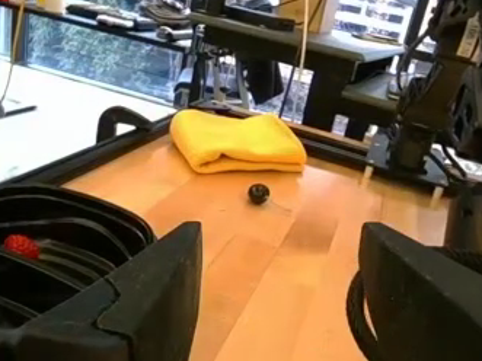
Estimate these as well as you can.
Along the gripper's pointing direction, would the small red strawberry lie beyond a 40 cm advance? No.
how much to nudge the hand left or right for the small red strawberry 17.6 cm left to line up with the small red strawberry.
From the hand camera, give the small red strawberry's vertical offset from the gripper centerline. Shift 12.3 cm down to line up.
